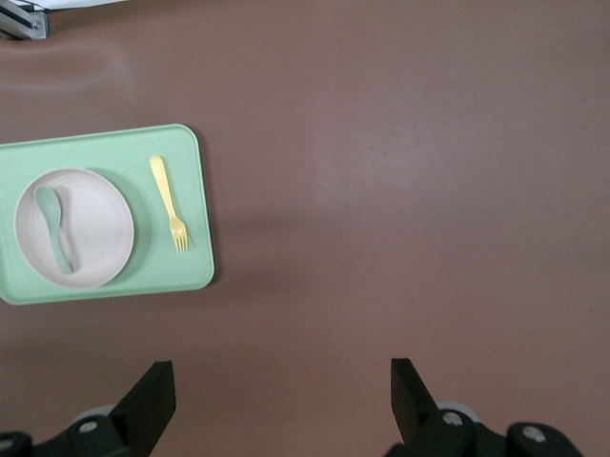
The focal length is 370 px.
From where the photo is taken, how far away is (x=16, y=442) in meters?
0.10

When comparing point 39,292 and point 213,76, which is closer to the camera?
point 213,76

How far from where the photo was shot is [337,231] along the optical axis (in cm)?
58.9

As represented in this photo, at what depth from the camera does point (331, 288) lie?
601 mm

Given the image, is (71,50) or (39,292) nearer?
(71,50)

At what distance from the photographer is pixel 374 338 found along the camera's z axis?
60.7cm

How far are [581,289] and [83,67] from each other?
0.87 meters

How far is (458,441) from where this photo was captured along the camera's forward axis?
0.09 meters

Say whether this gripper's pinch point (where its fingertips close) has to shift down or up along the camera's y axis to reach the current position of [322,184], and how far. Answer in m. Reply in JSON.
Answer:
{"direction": "up", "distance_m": 0.132}

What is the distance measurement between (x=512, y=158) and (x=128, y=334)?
2.264ft

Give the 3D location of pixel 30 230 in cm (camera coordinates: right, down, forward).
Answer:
(-45.3, 0.1, 59.7)

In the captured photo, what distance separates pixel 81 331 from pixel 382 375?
20.58 inches

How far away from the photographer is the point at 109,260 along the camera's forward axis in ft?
2.01

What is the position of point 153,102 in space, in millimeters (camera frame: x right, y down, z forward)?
(-243, -202, 581)

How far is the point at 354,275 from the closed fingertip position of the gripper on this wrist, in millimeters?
441

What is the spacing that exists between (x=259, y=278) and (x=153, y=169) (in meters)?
0.24

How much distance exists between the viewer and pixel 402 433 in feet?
0.42

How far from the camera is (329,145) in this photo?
0.57 meters

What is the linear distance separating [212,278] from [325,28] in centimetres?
42.9

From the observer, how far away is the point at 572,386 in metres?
0.60

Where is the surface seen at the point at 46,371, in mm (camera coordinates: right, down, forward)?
(-463, 252, 648)

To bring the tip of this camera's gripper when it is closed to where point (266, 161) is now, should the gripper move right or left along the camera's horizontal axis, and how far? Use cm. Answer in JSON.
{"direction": "left", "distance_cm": 5.4}

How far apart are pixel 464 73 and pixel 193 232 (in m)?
0.49

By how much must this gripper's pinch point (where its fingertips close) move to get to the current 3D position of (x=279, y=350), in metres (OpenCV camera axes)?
(-0.036, 0.143, 0.455)

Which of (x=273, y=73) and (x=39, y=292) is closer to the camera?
(x=273, y=73)
